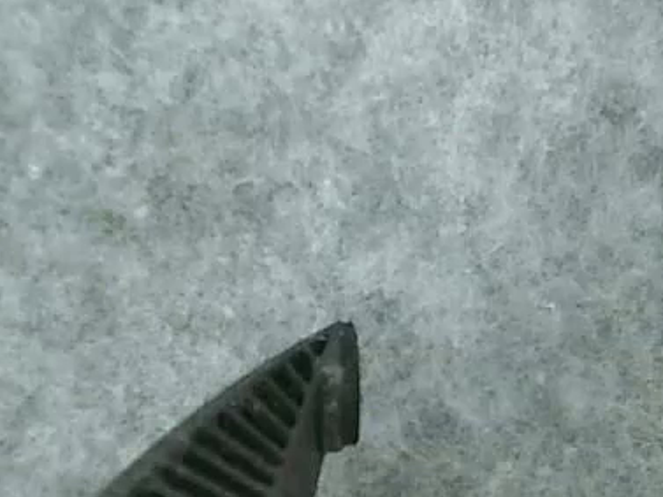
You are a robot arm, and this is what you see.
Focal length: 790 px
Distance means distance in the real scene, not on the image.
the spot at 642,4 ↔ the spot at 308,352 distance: 87 millimetres
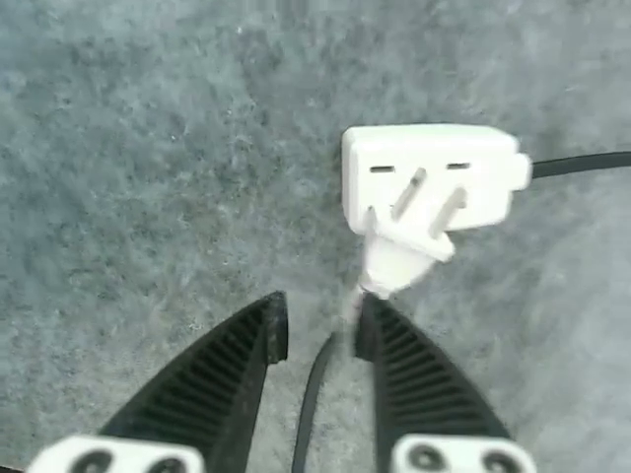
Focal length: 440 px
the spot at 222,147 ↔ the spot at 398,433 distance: 100 millimetres
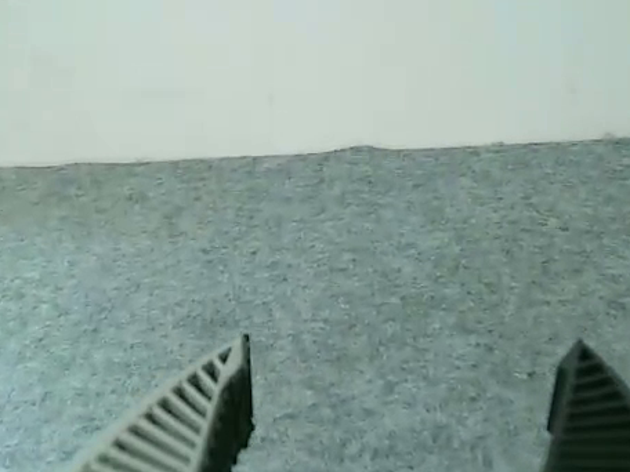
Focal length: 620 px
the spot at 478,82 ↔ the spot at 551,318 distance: 194 millimetres
